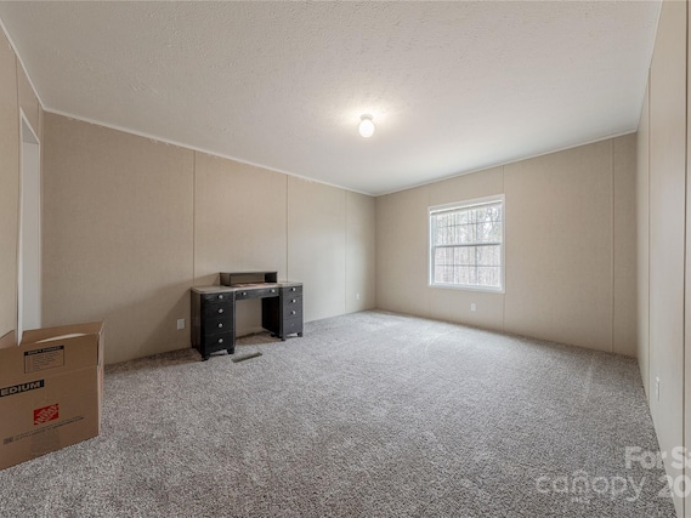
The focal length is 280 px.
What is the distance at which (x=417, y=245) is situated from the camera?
203 inches

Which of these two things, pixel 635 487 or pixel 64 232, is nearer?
pixel 635 487

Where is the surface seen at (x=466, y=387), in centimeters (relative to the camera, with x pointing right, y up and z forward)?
(105, -110, 237)

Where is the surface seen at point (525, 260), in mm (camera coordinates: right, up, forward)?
(2494, -18, 3761)

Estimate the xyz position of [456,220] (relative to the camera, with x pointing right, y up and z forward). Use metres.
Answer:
(1.89, 0.66, 4.69)

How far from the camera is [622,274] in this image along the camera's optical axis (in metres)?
2.96

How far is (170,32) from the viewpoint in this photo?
1.82 metres

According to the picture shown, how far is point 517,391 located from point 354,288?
11.7 feet

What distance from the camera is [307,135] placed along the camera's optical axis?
3.19 m

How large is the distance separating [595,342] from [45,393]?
4.84 metres

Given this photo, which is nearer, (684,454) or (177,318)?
(684,454)

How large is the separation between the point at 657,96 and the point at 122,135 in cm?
457

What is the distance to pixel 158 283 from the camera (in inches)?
134

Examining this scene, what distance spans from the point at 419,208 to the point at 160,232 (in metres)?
3.92

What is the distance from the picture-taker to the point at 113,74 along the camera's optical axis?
88.8 inches

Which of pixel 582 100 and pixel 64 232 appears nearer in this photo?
pixel 582 100

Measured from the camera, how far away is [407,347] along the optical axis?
3436 mm

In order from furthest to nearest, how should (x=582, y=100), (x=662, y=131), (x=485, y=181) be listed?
(x=485, y=181), (x=582, y=100), (x=662, y=131)

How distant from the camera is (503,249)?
3998 mm

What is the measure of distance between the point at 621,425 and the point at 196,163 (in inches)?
186

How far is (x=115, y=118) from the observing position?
2956mm

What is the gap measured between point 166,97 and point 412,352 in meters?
3.47

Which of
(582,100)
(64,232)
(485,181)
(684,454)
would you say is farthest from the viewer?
(485,181)
